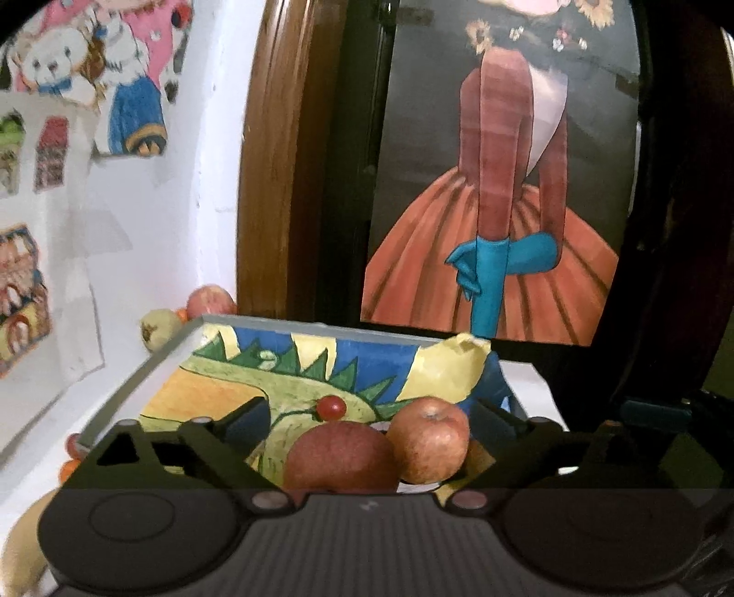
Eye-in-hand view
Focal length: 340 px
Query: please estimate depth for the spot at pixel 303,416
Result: About 0.298 metres
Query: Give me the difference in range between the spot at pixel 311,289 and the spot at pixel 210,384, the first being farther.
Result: About 0.337 metres
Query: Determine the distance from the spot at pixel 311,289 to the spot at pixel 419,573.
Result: About 0.638 metres
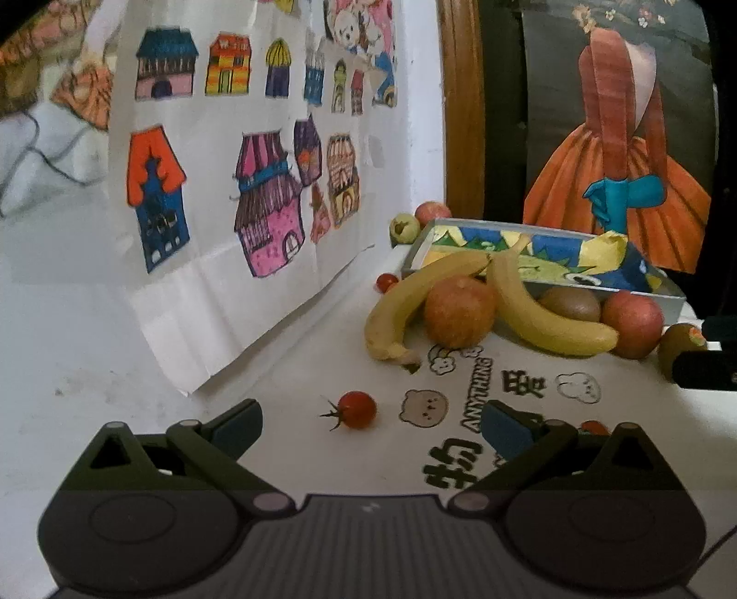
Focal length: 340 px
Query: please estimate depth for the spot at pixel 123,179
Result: About 0.132 metres
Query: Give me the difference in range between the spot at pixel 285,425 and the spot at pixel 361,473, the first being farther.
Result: About 0.035 metres
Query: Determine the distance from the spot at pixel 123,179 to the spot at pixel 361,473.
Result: About 0.214 metres
